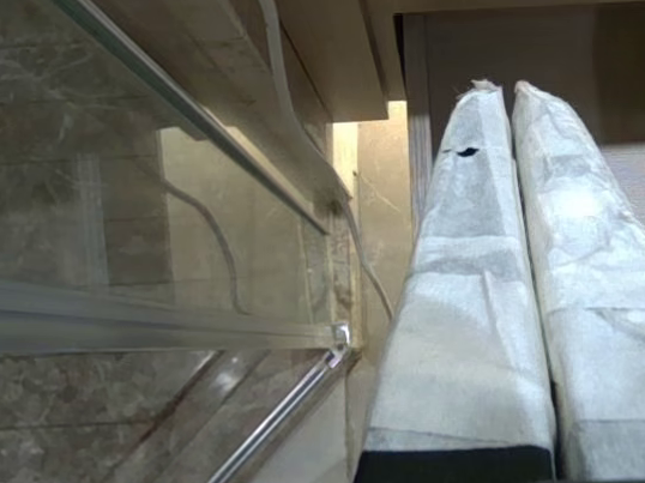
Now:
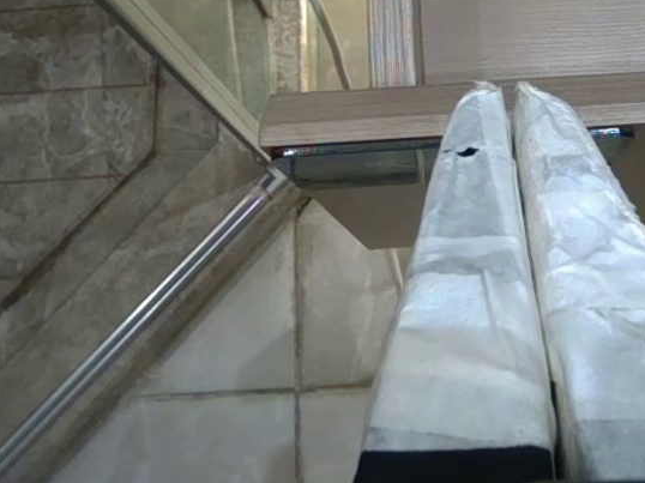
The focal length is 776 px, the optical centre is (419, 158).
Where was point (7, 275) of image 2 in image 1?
[144, 419]
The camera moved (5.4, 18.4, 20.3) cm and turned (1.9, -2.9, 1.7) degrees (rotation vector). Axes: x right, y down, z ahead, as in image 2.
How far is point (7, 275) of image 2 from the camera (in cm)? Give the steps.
In image 1: (144, 419)
Lens distortion: small
With the camera's turn undone = (144, 419) rotated by (-1.9, 2.9, -1.7) degrees = (193, 451)
Disparity in x = 193 − 7 = 186 px
Pixels from centre = 193 − 419 = -226 px
Depth = (focal length × move right − pixels from centre × move ahead) / disparity = (776 × 5.4 − (-226) × 20.3) / 186 = (4190.4 − (-4587.8)) / 186 = 8778.2 / 186 = 47.2 cm
